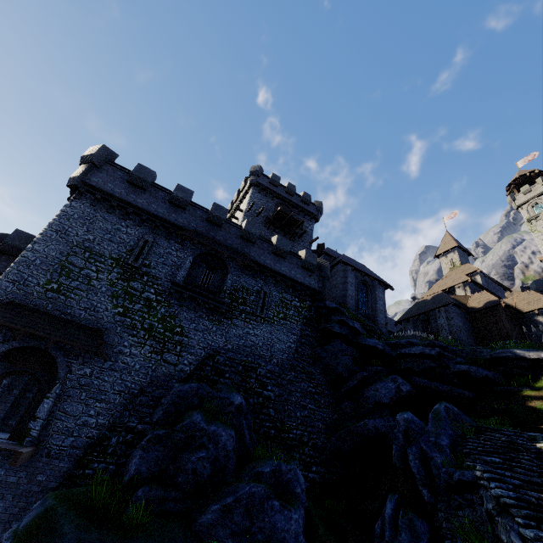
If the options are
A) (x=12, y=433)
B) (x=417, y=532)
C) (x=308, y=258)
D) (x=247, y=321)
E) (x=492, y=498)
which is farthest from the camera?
(x=308, y=258)

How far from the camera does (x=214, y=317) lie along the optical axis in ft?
60.8

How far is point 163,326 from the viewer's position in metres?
16.7

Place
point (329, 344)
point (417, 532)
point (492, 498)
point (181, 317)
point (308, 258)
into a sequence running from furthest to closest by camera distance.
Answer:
point (308, 258)
point (329, 344)
point (181, 317)
point (417, 532)
point (492, 498)

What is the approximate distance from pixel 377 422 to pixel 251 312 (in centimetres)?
1072

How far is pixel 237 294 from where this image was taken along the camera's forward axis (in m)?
20.2

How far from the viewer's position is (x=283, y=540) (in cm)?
1008

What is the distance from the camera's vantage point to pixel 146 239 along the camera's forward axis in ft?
60.7

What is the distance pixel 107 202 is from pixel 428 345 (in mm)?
25834

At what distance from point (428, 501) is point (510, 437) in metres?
4.77

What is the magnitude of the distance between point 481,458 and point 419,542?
402 centimetres

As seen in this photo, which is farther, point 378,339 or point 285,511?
point 378,339

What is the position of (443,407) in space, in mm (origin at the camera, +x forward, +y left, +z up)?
(14922, -9443, -7484)

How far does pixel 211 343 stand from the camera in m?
17.7

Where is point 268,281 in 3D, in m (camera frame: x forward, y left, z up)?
(22.16, 0.24, -0.80)

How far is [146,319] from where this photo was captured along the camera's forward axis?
16391 mm

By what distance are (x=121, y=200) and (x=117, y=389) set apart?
12108 mm

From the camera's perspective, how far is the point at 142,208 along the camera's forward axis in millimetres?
19031

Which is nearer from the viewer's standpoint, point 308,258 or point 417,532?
point 417,532

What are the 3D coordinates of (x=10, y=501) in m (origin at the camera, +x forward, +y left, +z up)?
(10.86, 10.44, -9.18)

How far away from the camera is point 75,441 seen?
495 inches

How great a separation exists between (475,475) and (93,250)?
68.8ft

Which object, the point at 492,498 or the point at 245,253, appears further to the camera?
the point at 245,253
